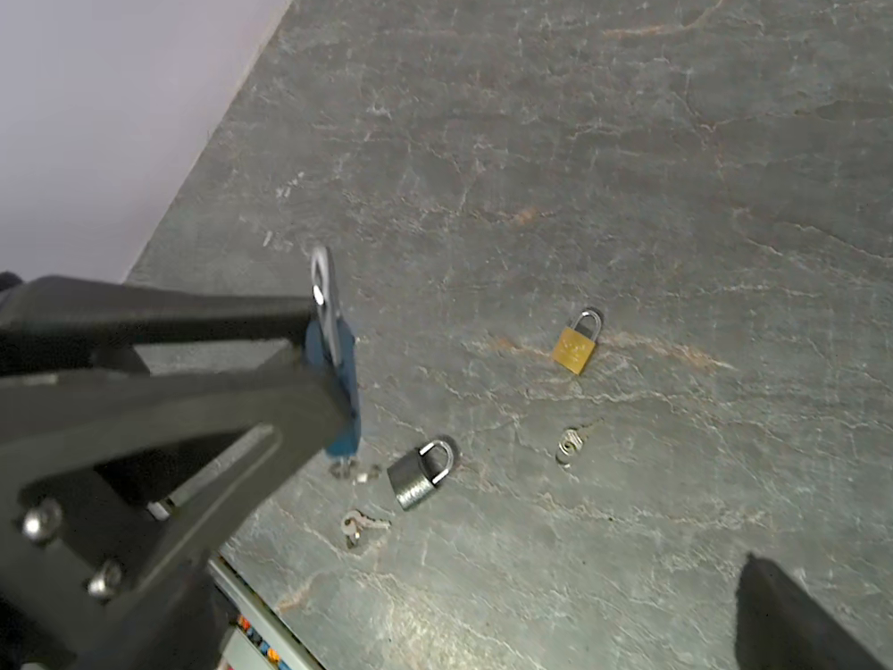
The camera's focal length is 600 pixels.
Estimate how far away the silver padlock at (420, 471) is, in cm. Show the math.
True size ≈ 5.5 cm
Edge pixels: (394, 493), (456, 443)
Size in pixels = √((456 - 394)² + (493 - 443)²) = 80 px
Depth = focal length · true size / size in pixels = 600 · 5.5 / 80 = 41.2 cm
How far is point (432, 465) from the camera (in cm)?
44.1
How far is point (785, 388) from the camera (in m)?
0.37
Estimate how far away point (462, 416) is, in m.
0.45
